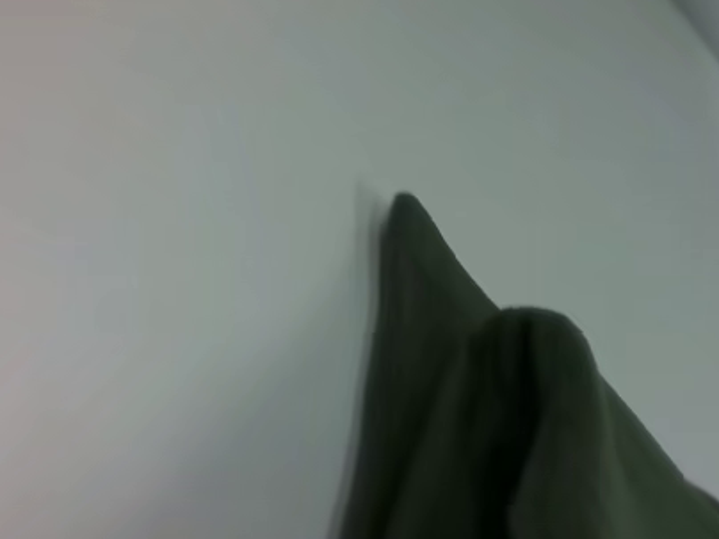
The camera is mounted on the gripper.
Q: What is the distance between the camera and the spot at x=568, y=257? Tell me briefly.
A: Close to 47.2 cm.
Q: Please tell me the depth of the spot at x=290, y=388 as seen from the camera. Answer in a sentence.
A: The camera is 27.7 cm from the spot at x=290, y=388.
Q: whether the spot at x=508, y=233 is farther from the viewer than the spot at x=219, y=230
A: yes
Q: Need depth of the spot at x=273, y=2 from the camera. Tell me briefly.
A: Close to 38.3 cm.
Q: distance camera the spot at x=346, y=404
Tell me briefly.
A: Close to 29.2 cm.
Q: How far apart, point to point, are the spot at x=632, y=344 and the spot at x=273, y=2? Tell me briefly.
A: Around 21.8 cm.
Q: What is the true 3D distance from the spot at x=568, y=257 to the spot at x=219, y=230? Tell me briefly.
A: Around 22.2 cm.
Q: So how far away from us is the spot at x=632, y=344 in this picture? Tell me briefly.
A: 47.7 cm.
